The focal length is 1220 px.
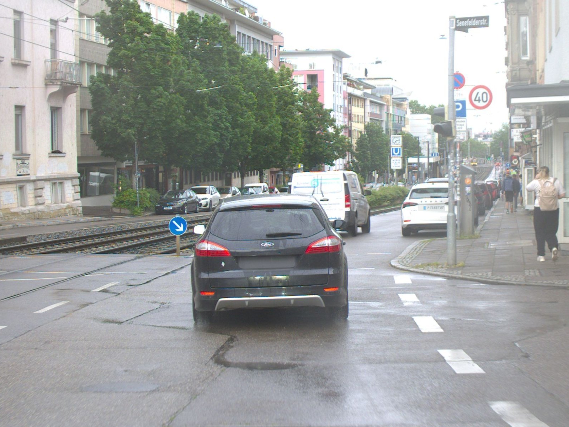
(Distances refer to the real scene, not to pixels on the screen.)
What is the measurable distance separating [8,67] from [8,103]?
60.3 inches

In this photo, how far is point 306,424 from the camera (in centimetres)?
819

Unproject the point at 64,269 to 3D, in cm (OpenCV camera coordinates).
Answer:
(-415, 104, 2297)

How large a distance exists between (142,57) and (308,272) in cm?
5758

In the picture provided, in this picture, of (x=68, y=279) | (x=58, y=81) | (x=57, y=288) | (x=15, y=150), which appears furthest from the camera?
(x=58, y=81)

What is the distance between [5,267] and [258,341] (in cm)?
1123

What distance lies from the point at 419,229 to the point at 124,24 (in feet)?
135

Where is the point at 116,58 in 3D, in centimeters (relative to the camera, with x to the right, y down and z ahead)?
(-1078, -983, 7779)

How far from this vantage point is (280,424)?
8.15 m

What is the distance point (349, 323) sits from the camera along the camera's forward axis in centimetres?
1328

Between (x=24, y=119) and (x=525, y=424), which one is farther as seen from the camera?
(x=24, y=119)

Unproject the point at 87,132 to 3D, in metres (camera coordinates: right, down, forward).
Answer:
(-10.16, -4.12, 62.73)

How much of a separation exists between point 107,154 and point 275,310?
6559 cm

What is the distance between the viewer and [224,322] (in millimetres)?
13607

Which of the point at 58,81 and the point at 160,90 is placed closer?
the point at 58,81

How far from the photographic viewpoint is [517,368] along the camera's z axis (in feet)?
35.3

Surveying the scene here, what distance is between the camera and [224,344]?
41.6ft

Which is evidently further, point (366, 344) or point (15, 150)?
point (15, 150)

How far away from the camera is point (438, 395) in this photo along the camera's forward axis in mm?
9226

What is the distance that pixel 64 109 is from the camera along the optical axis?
2391 inches

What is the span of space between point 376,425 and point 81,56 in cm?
5586

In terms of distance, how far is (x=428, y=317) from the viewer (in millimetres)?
14664

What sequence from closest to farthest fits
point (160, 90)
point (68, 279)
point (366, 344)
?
1. point (366, 344)
2. point (68, 279)
3. point (160, 90)
